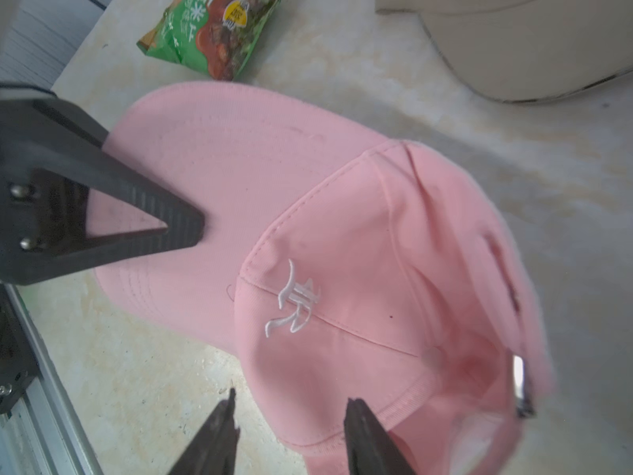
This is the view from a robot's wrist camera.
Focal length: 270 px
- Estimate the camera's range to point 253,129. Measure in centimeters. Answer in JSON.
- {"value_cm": 12.5}
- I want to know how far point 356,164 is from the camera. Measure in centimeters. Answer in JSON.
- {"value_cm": 13.6}
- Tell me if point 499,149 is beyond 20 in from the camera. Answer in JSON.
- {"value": false}
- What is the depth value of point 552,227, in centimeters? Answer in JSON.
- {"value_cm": 19.3}
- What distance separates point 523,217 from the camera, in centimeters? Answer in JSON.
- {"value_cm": 19.8}
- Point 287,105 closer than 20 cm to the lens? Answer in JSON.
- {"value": true}
